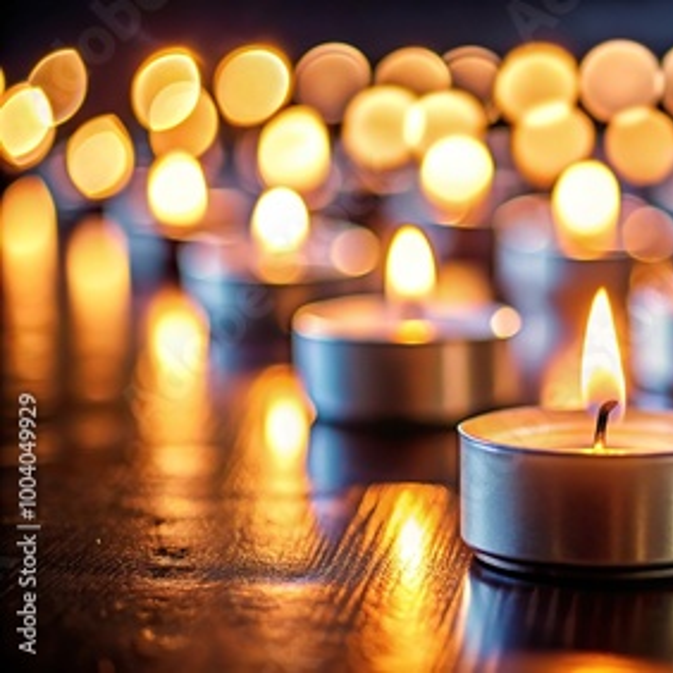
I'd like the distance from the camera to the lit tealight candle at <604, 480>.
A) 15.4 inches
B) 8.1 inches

A

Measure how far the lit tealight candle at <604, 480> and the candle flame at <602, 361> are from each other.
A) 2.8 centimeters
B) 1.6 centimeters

A

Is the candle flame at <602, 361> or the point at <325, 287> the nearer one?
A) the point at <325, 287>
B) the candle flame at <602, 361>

B

